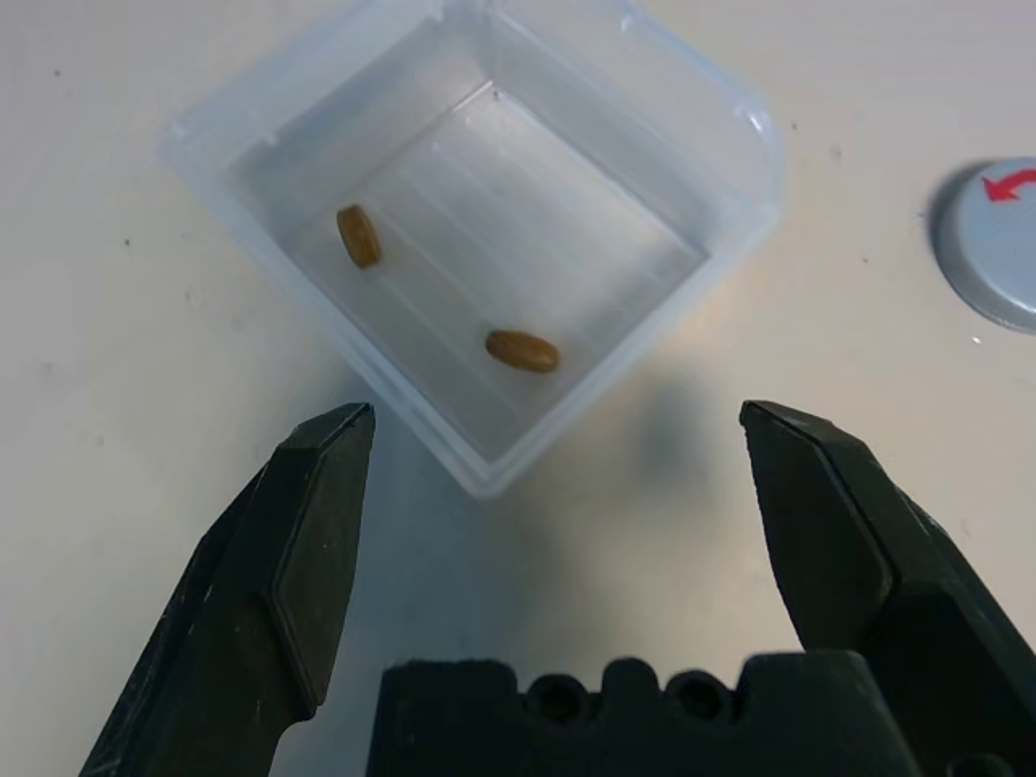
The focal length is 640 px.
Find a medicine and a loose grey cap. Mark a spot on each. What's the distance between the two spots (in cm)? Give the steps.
Medicine: pixel (522, 350), depth ≈ 17.1 cm
Loose grey cap: pixel (994, 243), depth ≈ 17.2 cm
Gap across the image ≈ 13.2 cm
Depth gap = 17.2 − 17.1 = 0.1 cm
Straight-line distance = √(gap across the image² + depth gap²) = √(13.2² + 0.1²) = 13.2 cm
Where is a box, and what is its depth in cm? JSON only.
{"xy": [484, 243], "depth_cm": 19.3}
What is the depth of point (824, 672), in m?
0.061
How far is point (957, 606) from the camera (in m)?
0.072
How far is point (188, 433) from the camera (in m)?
0.176
